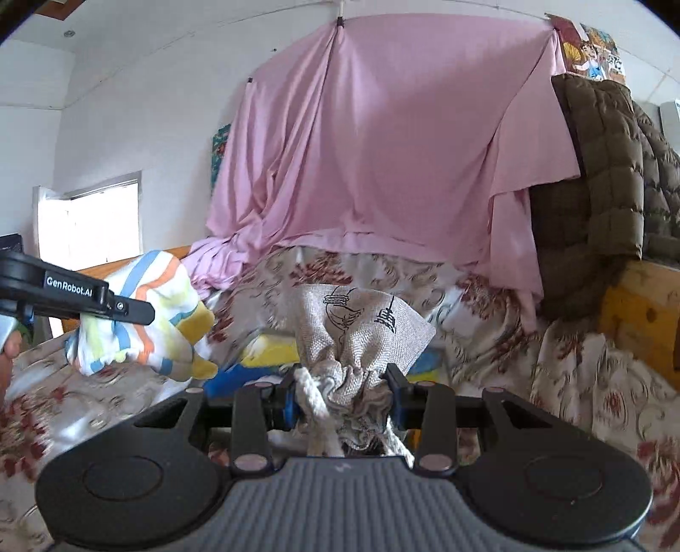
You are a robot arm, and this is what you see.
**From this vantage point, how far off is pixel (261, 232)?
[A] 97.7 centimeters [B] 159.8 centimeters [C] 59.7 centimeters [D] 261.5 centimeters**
[A]

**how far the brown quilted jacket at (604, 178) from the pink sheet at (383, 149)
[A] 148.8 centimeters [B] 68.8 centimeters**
[B]

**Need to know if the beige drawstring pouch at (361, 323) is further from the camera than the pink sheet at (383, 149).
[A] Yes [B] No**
[B]

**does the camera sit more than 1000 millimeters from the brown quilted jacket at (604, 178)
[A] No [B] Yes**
[A]

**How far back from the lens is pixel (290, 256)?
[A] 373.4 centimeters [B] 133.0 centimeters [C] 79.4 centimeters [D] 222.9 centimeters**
[C]

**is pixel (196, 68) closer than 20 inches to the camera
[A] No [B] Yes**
[A]

